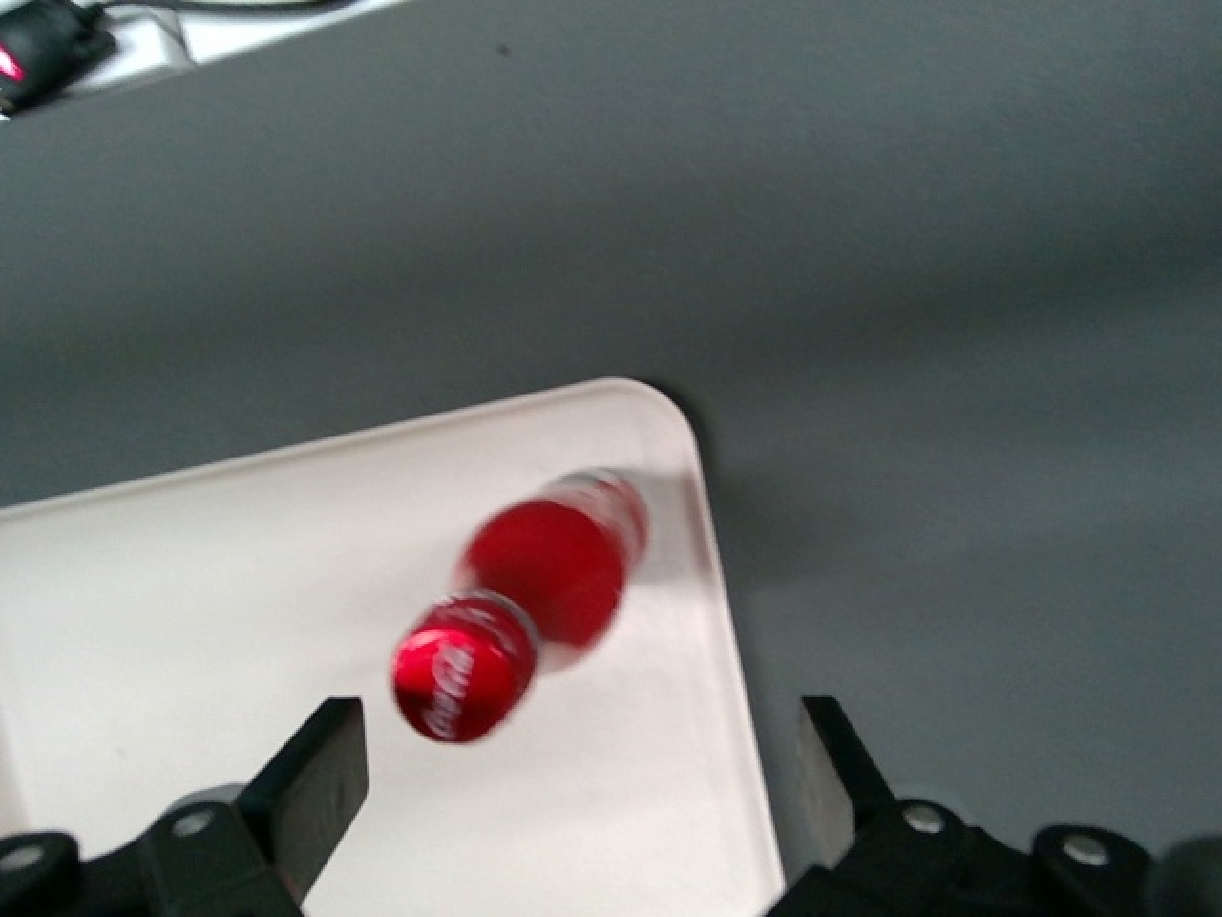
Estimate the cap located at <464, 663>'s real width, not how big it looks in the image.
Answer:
3.4 centimeters
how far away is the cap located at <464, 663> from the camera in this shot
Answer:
16.0 centimeters
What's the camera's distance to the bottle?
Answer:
20.0 centimeters
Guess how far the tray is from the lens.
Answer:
34.6 centimeters
